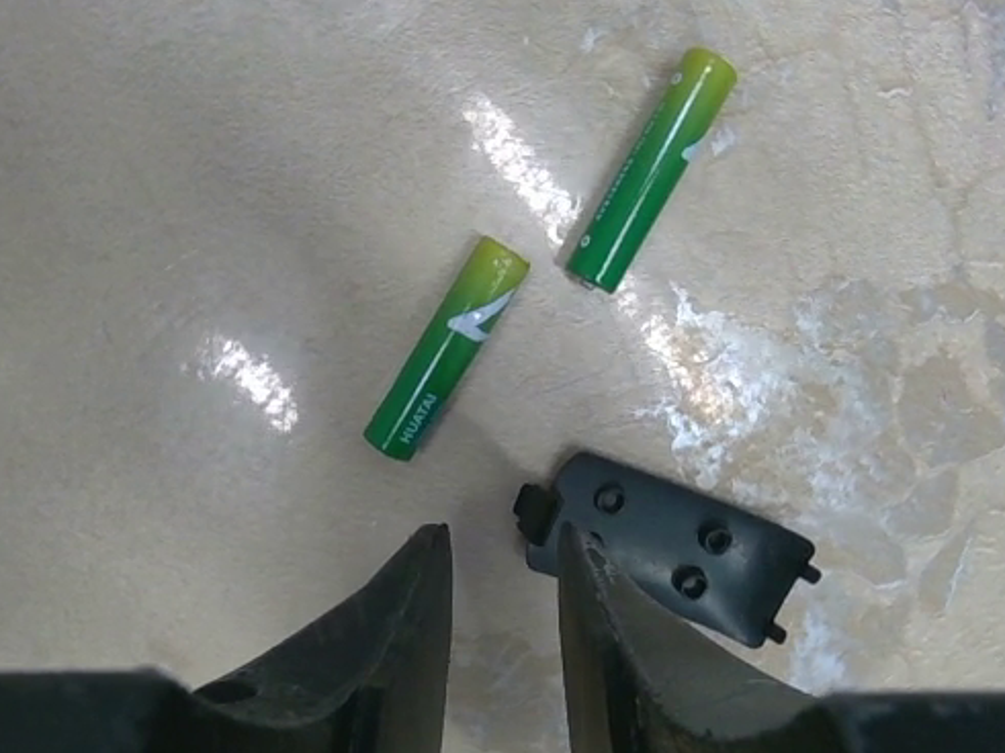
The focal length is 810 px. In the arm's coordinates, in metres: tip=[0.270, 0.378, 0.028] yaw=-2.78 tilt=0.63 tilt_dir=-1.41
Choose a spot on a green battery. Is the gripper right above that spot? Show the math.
Green battery: pixel (674, 131)
Going straight down, the gripper lands at: (493, 515)
Error right in the image ≈ 0.029 m
Error up in the image ≈ 0.073 m
Image right, in the arm's axes = (cos(yaw), sin(yaw)) = (cos(-2.78), sin(-2.78)) = (-0.935, -0.354)
Image up, in the arm's axes = (-sin(yaw), cos(yaw)) = (0.354, -0.935)
Move = error right × image right + error up × image up = 0.029 × (-0.935, -0.354) + 0.073 × (0.354, -0.935) = (-0.001, -0.079) m
Target = tip + move = (0.270, 0.378) + (-0.001, -0.079) = (0.269, 0.299) m
Distance to move = √((-0.001)² + (-0.079)²) = 0.079 m
Lined up (within 0.02 m)? 0.079 ≥ 0.02, so no
